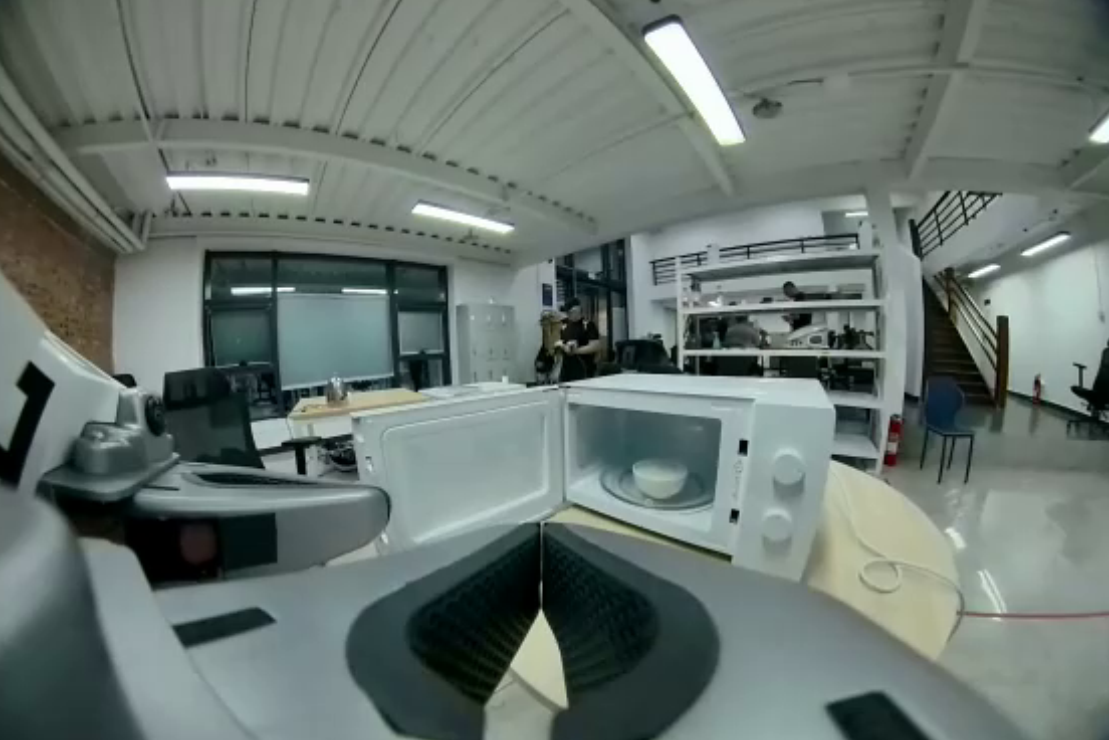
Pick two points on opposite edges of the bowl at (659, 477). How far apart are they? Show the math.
Physical size ≈ 9.2 cm
Opposite edges: (633, 479), (686, 479)
Size in the image = 686 − 633 = 53 px
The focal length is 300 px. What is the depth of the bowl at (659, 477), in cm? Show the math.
Distance = focal length × physical size ÷ size in the image = 300 × 9.2 ÷ 53 = 52.1 cm
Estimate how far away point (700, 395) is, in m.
0.400
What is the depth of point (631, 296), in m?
6.035
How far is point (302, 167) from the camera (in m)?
2.051
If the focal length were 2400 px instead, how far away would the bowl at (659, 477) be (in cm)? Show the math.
Distance = focal length × physical size ÷ size in the image = 2400 × 9.2 ÷ 53 = 416.6 cm
